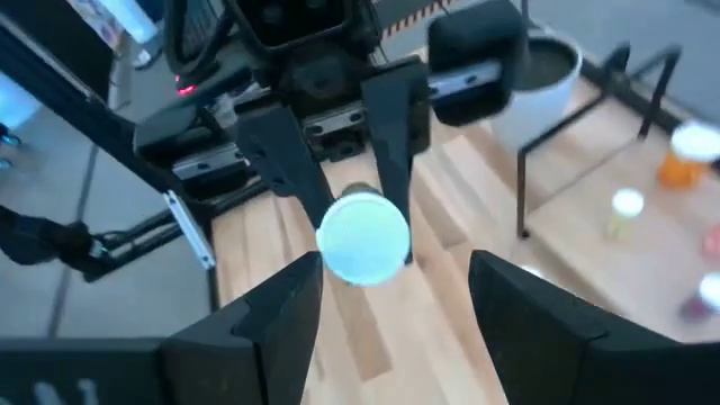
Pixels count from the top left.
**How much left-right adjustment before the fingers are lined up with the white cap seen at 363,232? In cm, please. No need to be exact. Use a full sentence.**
The sideways correction needed to align the end effector with the white cap seen at 363,232 is 1 centimeter left.

